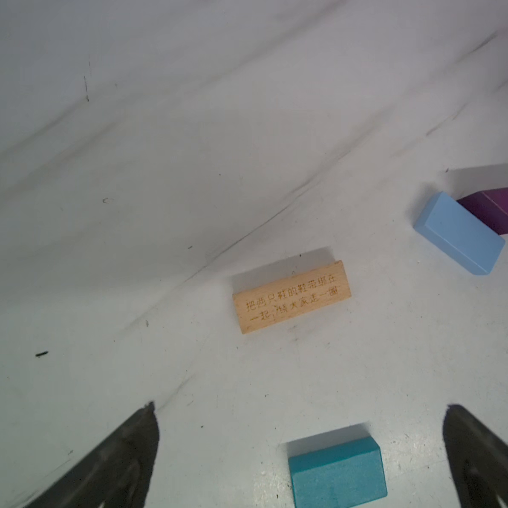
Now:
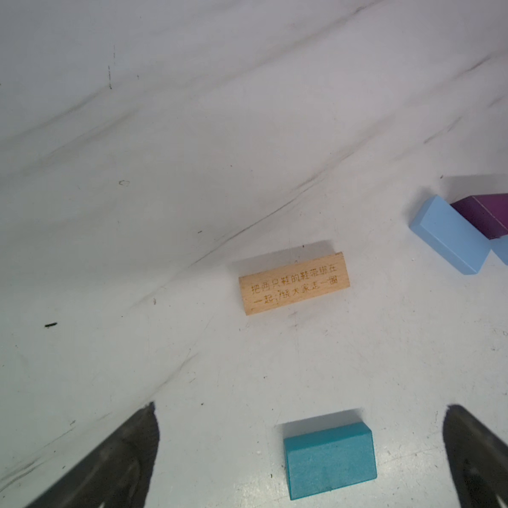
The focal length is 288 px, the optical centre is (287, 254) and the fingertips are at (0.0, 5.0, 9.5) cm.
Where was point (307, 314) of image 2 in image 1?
[308, 328]
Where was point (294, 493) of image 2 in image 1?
out of view
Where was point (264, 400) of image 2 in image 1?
[266, 419]
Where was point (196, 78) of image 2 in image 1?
[178, 82]
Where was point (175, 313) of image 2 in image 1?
[169, 334]
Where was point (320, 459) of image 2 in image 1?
[326, 479]
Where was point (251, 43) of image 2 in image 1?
[235, 40]
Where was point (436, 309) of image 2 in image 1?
[445, 313]
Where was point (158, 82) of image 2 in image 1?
[138, 89]
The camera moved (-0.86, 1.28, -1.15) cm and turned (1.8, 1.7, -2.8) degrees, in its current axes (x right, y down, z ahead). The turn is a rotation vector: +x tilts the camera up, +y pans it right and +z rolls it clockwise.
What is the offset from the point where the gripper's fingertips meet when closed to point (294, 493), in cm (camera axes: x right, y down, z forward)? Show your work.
Match in image 1: out of view, so can't triangulate
Depth by eye ~ 18.3 cm
Right of the camera ~ 0.4 cm
Down from the camera ~ 14.3 cm
From the fingertips = (right, down, depth) - fingertips = (0.4, 14.3, 18.3) - (0.0, 5.0, 9.5) = (0.4, 9.3, 8.8) cm
Is that point where the fingertips would close? no
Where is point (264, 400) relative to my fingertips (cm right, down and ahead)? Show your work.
Match in image 1: (266, 419)
Lens distortion: small
Without the rotation = (266, 419) rotated by (-1.8, -1.7, 2.8) degrees = (248, 430)
Disparity in y = 430 - 400 = 30 px
Pixels from centre = 430 - 254 = 176 px
Depth = (focal length * move down - pixels from centre * move ahead) / disparity = (288 * 1.28 - 176 * (-1.15)) / 30 = (368.64 - (-202.4)) / 30 = 571.04 / 30 = 19.0 cm
Right of the camera ~ -1.5 cm
Down from the camera ~ 9.0 cm
From the fingertips = (right, down, depth) - fingertips = (-1.5, 9.0, 19.0) - (0.0, 5.0, 9.5) = (-1.5, 4.0, 9.5) cm
Is that point where the fingertips would close? no
